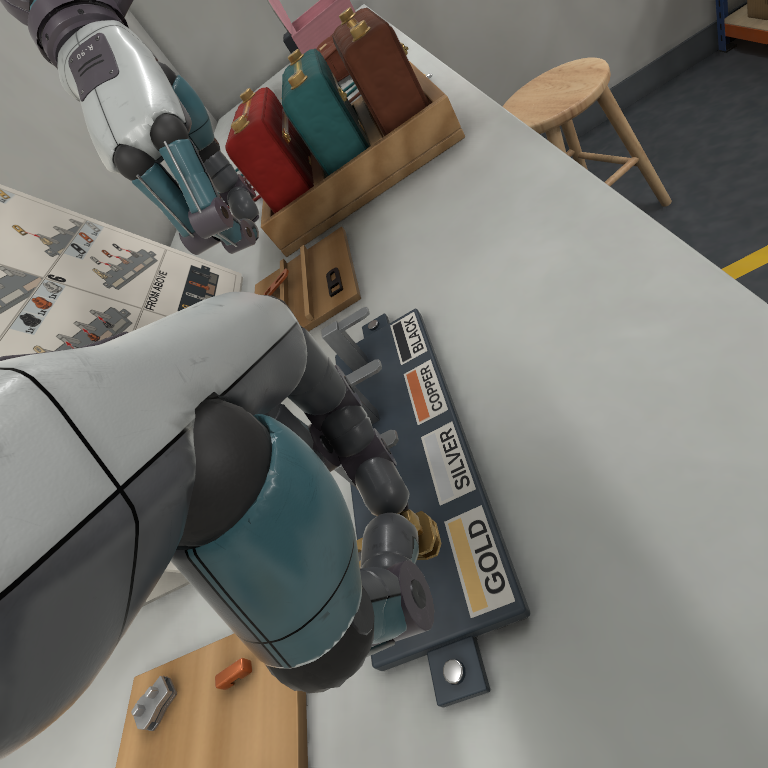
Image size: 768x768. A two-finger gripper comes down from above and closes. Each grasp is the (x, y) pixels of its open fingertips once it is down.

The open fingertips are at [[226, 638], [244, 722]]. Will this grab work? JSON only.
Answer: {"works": true}

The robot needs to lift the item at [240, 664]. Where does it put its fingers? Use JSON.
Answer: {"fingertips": [[235, 648], [239, 703]]}

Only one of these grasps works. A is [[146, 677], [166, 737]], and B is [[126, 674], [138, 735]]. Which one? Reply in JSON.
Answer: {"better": "A", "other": "slips"}

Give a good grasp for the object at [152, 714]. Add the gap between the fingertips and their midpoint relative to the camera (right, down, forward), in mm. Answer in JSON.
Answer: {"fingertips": [[148, 678], [166, 732]], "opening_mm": 41, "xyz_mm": [-133, 187, 281]}

